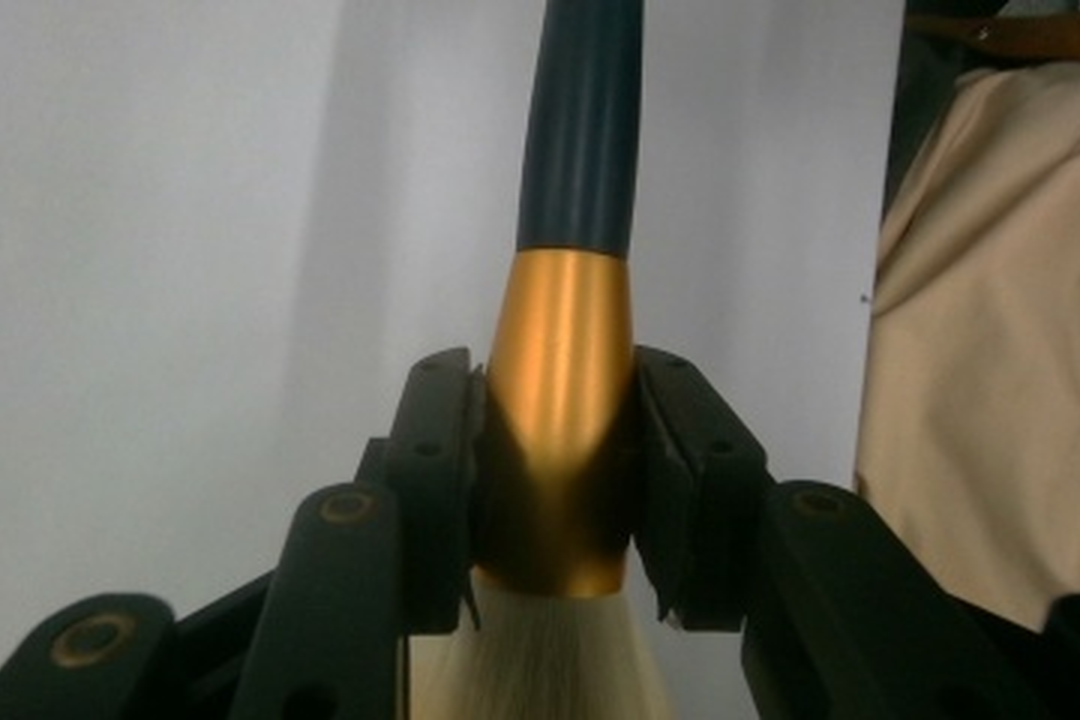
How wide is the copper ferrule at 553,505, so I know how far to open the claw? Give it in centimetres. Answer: roughly 1.7 cm
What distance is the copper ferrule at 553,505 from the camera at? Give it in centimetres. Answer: roughly 8.0 cm
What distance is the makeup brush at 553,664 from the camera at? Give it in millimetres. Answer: roughly 78 mm
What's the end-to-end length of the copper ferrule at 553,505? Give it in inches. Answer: roughly 1.7 in
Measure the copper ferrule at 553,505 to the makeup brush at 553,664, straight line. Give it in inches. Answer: roughly 0.7 in
